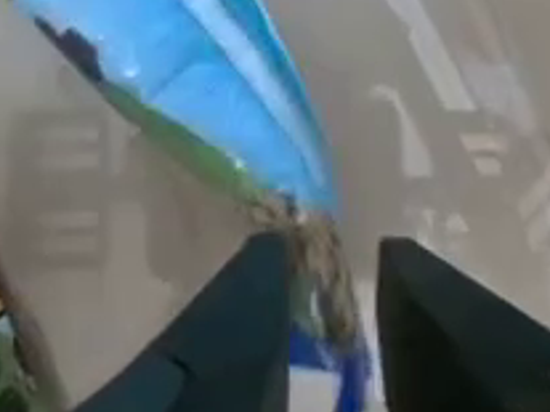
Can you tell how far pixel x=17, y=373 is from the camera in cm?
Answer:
16.3
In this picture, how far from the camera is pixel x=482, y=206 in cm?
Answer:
18.6
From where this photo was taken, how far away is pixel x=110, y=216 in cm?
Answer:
18.5
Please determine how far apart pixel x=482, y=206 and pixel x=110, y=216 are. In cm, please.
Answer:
8.0
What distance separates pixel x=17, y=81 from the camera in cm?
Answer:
17.8
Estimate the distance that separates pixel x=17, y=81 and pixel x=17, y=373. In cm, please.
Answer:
6.0
